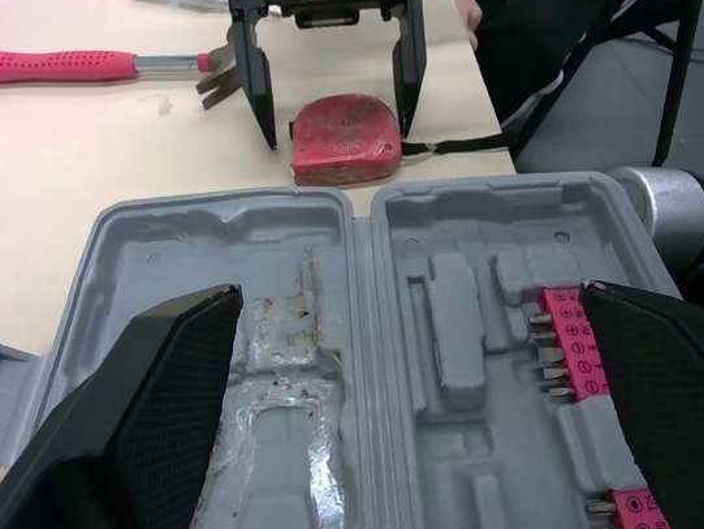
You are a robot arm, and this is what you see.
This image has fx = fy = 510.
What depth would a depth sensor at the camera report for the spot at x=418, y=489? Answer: 16.6 centimetres
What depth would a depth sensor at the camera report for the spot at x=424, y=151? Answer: 27.7 centimetres
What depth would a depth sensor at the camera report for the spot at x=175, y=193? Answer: 27.8 centimetres
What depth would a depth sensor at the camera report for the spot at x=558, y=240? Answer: 22.3 centimetres
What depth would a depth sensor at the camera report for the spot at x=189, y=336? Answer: 7.6 centimetres
